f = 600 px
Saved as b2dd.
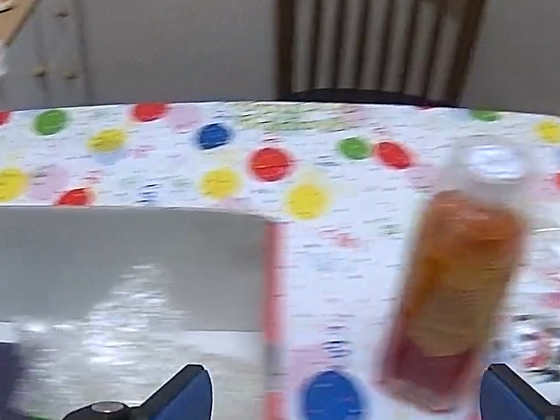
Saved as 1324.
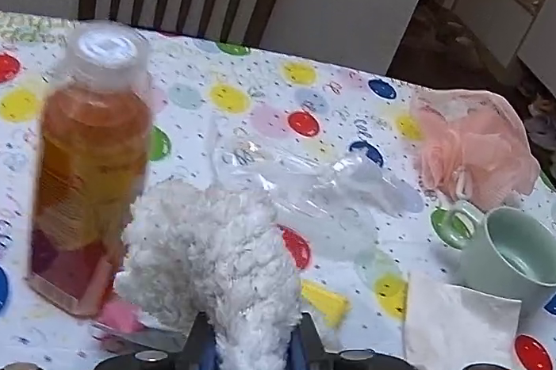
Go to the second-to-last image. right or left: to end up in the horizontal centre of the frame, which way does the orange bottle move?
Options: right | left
left
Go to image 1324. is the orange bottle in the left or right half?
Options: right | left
left
